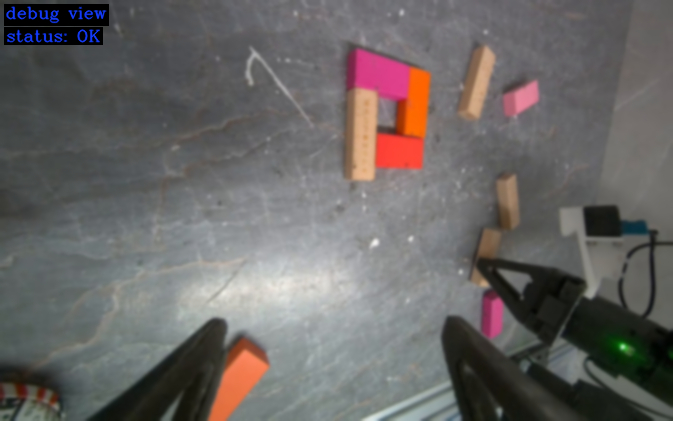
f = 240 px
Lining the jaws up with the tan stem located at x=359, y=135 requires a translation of 2.1 centimeters to the right and 4.3 centimeters up.
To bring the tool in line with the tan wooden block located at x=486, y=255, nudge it right.
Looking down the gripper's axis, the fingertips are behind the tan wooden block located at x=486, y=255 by 20.1 centimeters.
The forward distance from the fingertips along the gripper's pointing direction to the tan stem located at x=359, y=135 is 14.9 centimeters.
